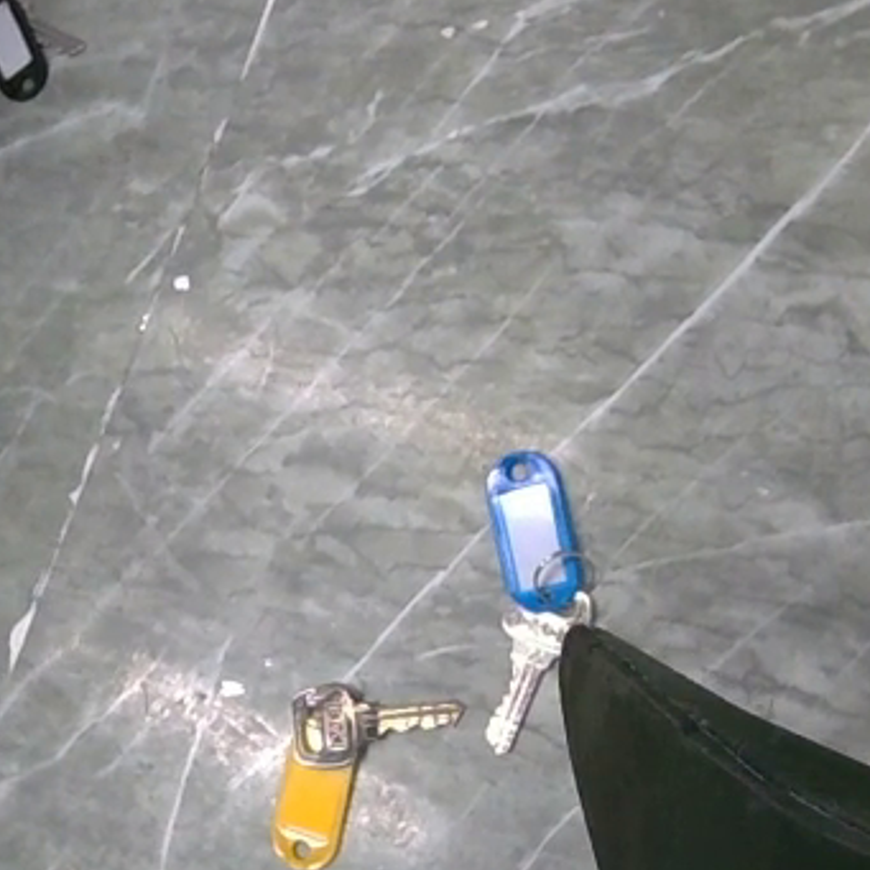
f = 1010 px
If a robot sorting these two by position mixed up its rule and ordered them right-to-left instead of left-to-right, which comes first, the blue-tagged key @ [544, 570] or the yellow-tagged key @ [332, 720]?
the blue-tagged key
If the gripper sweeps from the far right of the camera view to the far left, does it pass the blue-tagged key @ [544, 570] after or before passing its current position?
before
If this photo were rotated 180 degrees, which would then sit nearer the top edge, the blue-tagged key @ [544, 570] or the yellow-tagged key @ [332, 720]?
the yellow-tagged key
